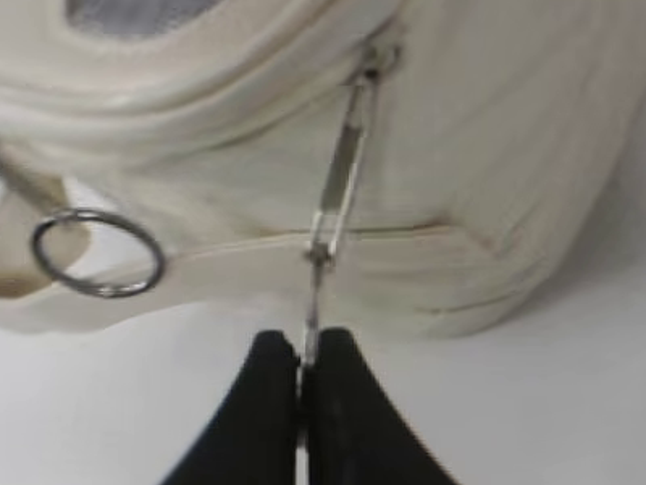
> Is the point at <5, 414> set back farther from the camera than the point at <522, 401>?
Yes.
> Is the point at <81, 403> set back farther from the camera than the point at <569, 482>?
Yes.
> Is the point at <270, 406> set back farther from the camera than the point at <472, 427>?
No.
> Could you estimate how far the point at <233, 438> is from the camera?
I'd estimate 3.5 inches.
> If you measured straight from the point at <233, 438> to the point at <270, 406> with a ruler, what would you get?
Roughly 0.3 inches in a straight line.
